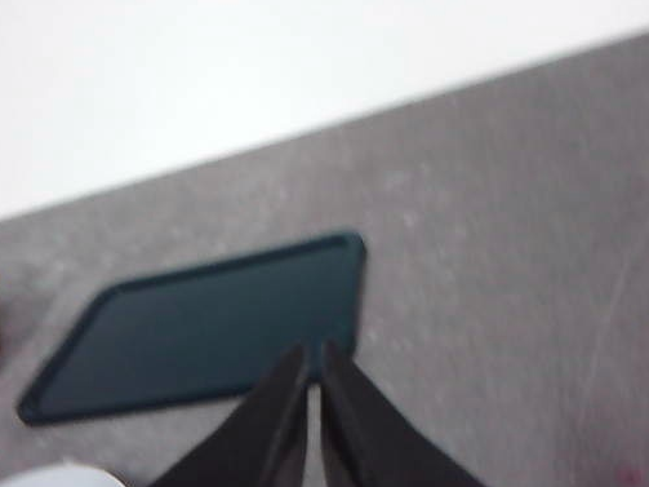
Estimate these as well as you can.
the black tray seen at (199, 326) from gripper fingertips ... 0.35 m
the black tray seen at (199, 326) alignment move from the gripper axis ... 0.09 m left; 0.17 m down
